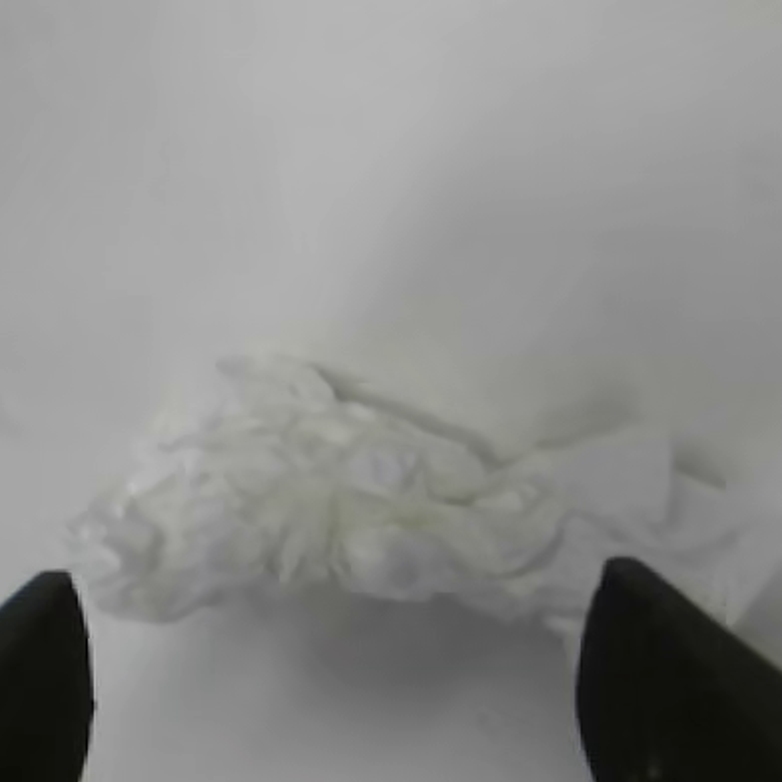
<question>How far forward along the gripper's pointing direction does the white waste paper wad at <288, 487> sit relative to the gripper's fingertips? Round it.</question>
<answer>~4 centimetres</answer>
